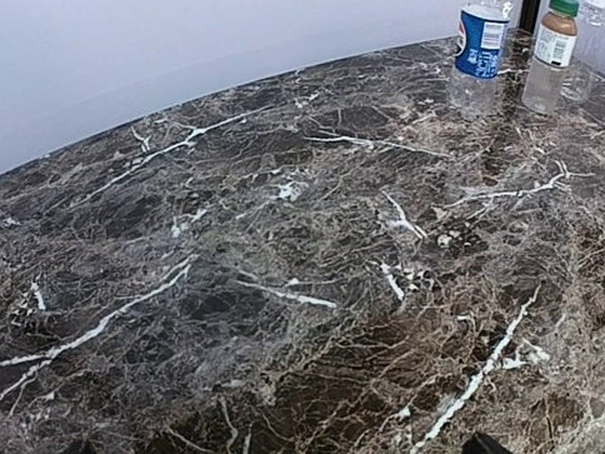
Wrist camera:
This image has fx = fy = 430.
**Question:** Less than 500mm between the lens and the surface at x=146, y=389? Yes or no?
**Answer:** Yes.

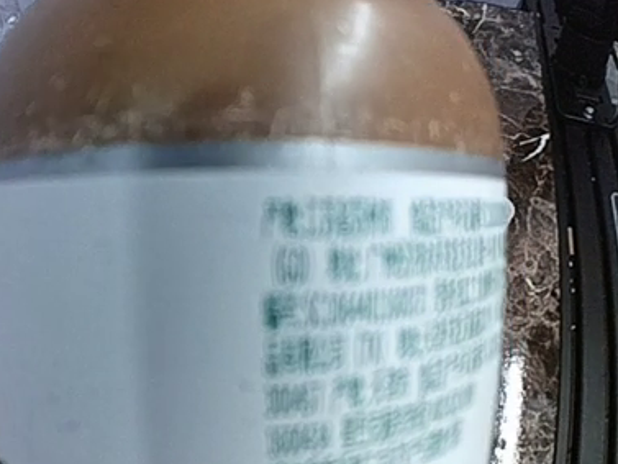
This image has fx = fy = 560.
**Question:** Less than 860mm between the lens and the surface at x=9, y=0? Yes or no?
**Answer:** Yes.

